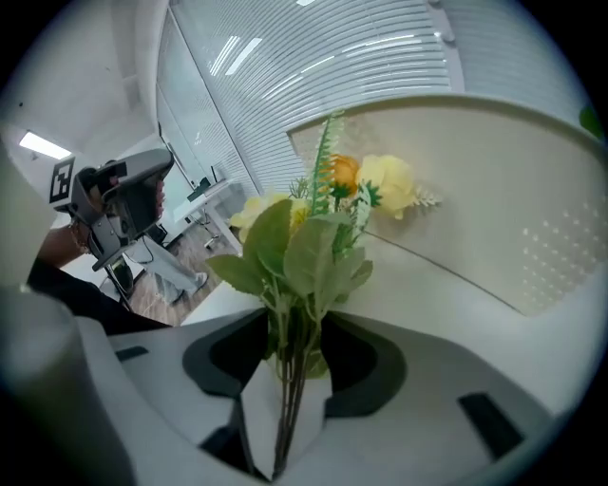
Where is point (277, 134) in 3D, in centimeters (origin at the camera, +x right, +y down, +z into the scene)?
(-10.8, -50.7, 57.8)

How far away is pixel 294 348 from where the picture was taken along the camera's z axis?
0.284 ft

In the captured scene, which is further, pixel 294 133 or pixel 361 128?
pixel 294 133

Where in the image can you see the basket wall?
(504, 210)

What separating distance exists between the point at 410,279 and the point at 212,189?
4.302ft

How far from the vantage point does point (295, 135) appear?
0.160m

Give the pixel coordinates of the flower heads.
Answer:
[380,180]

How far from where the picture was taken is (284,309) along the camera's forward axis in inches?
3.39

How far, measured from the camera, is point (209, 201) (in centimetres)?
104.7

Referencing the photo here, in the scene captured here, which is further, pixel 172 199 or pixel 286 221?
pixel 172 199

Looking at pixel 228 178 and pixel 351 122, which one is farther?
pixel 228 178

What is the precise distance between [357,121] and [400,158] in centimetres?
4.7

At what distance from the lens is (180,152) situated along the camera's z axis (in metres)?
1.536

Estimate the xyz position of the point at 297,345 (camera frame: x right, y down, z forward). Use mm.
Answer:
(-2, 72, 87)

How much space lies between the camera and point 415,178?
0.089m

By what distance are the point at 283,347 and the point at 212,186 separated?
4.199 ft

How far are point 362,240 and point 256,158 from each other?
879mm

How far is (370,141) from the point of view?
0.098 m

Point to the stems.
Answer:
(290,381)

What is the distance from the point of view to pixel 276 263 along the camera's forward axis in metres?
0.087
